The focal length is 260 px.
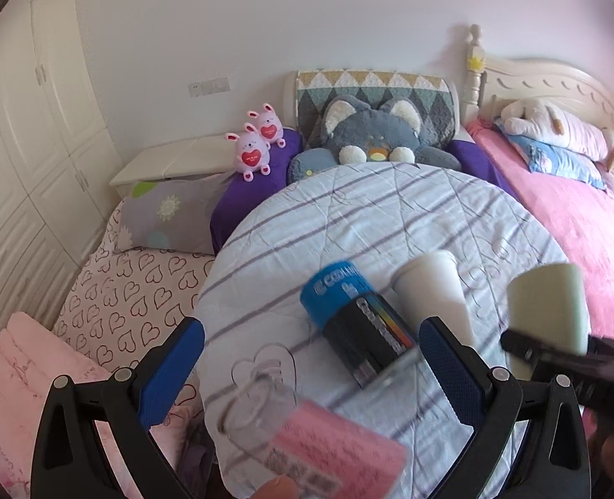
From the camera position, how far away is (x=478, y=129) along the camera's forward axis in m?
0.923

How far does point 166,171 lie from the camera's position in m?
1.140

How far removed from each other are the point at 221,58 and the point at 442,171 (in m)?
1.195

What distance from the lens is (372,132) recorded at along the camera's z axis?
2.743 ft

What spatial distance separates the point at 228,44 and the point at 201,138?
0.604m

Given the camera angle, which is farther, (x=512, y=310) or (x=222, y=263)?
(x=222, y=263)

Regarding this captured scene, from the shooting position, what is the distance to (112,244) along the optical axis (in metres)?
1.050

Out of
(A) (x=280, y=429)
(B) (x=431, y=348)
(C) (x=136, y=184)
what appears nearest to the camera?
(B) (x=431, y=348)

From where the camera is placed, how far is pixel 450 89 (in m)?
0.833

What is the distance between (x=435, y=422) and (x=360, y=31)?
4.217 ft

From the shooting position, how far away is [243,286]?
0.992 ft

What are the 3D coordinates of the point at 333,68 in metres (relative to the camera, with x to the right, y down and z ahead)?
(0.119, -0.833, 0.979)

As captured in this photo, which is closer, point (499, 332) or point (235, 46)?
point (499, 332)

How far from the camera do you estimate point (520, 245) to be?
29.8cm

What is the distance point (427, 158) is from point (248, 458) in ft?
3.122

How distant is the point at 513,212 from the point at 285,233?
1.294 ft

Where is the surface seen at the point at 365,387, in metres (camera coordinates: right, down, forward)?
(0.046, 0.110, 0.182)

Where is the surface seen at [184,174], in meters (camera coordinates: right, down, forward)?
(-0.584, -0.354, 1.097)

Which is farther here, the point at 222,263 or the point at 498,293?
the point at 222,263

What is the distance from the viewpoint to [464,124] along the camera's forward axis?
0.969 m

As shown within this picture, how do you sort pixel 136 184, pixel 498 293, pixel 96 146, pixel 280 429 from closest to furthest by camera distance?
pixel 280 429 → pixel 498 293 → pixel 136 184 → pixel 96 146

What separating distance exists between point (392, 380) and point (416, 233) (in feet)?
0.670

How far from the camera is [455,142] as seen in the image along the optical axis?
2.752 ft
